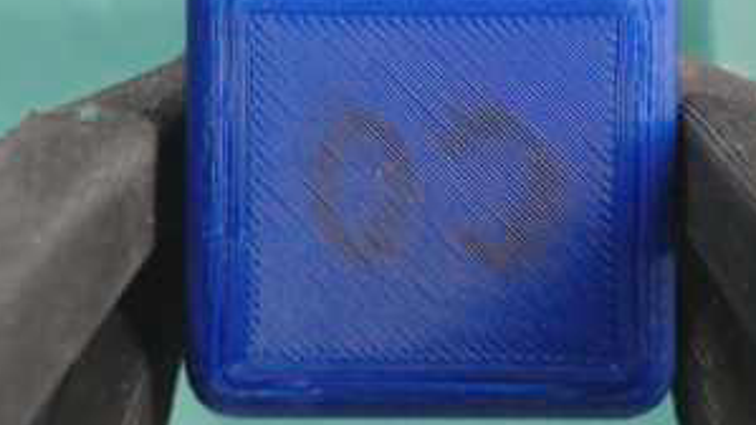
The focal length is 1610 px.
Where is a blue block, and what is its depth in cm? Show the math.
Location: (433, 130)
Edge pixels: (188, 180), (668, 180)
Apparent size = 668 - 188 = 480 px
Actual size ≈ 4.1 cm
Depth = focal length · actual size / apparent size = 1610 · 4.1 / 480 = 13.8 cm
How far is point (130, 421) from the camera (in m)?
0.136
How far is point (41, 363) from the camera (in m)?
0.110
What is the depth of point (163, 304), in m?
0.147
